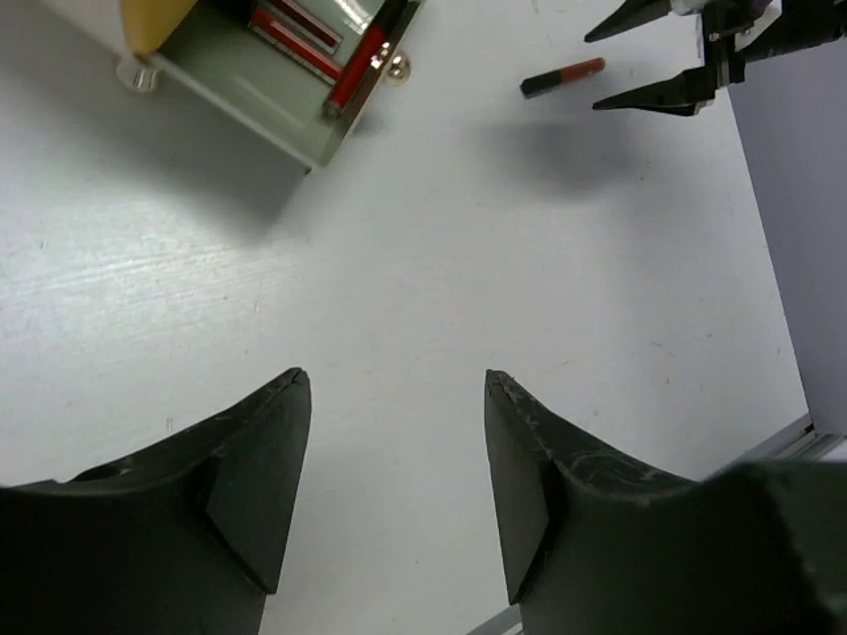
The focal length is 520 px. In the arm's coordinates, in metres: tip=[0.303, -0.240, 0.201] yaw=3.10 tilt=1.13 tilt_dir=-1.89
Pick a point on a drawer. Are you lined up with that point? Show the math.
Drawer: at (213, 53)
Where the gripper would land if lowered vertically: (249, 397)
Offset right in the image ≈ -0.038 m
Offset up in the image ≈ 0.198 m
Image right, in the arm's axes = (cos(yaw), sin(yaw)) = (cos(3.10), sin(3.10)) = (-0.999, 0.042)
Image up, in the arm's axes = (-sin(yaw), cos(yaw)) = (-0.042, -0.999)
Move = offset right × image right + offset up × image up = -0.038 × (-0.999, 0.042) + 0.198 × (-0.042, -0.999) = (0.030, -0.199) m
Goal = tip + move = (0.303, -0.240) + (0.030, -0.199) = (0.333, -0.439) m
Distance to move = √(0.030² + (-0.199)²) = 0.201 m
Lined up (within 0.02 m)? 0.201 ≥ 0.02, so no
